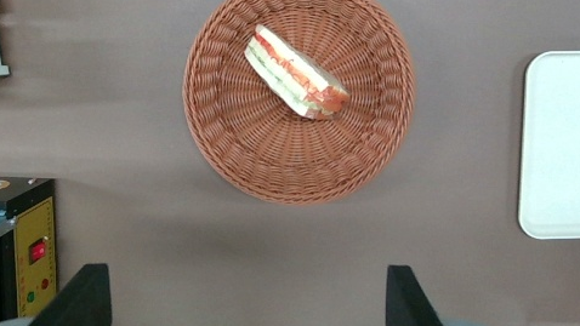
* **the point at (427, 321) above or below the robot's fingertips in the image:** Below
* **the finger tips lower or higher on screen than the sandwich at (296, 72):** Lower
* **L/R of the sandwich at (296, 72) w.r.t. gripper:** Right
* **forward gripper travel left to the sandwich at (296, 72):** 39.1 centimeters
